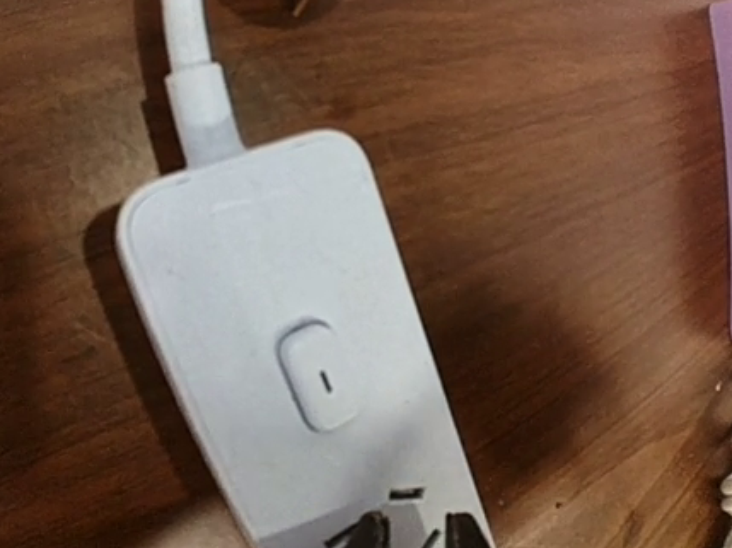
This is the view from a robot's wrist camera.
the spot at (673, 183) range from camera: 19.0 cm.
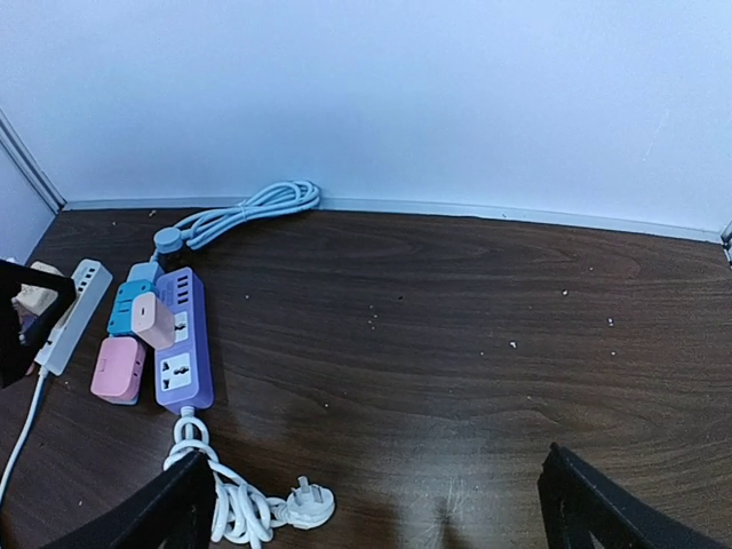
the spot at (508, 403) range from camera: 31.5 cm.
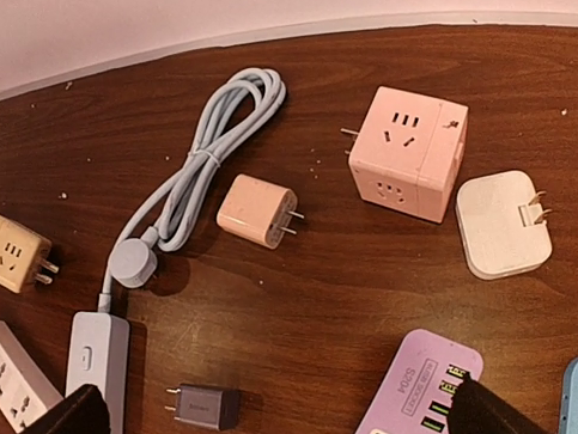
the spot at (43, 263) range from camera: 33.1 cm.
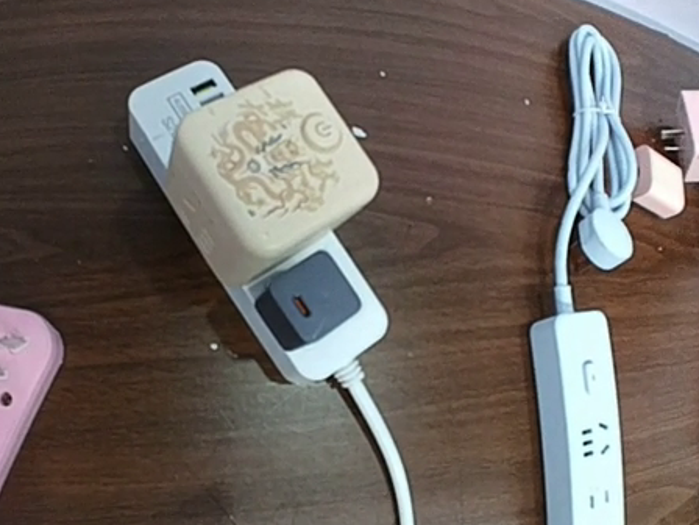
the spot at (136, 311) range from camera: 22.7 cm.
